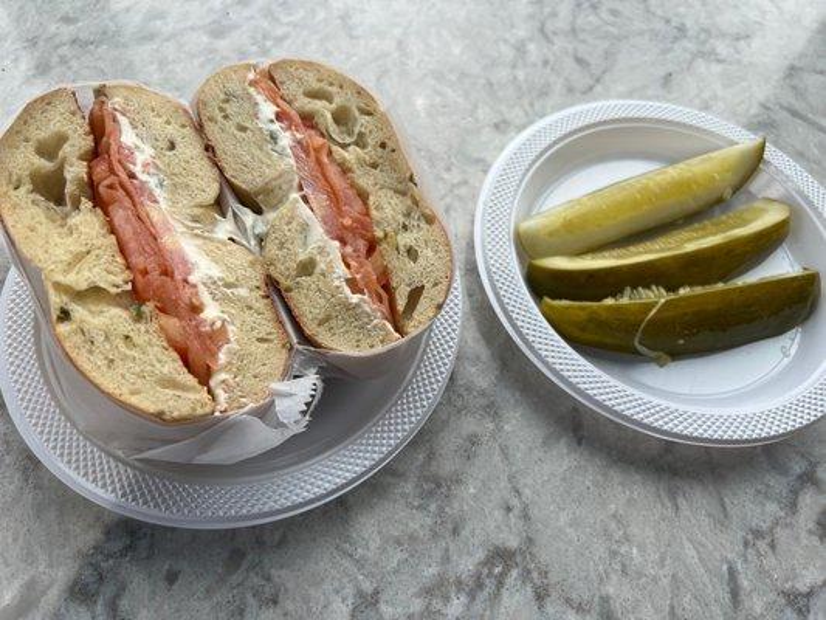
length (the smoked salmon slice near [151, 247]): 9.4 cm
depth reading for the sliced bagel near [202, 242]: 40.2 cm
length (the sliced bagel near [202, 242]): 10.9 cm
true length of the lox near [329, 200]: 10.7 cm
the pickle spear near [687, 316] longest dimension: 9.2 cm
gripper opening for the pickle spear near [687, 316]: 2.2 cm
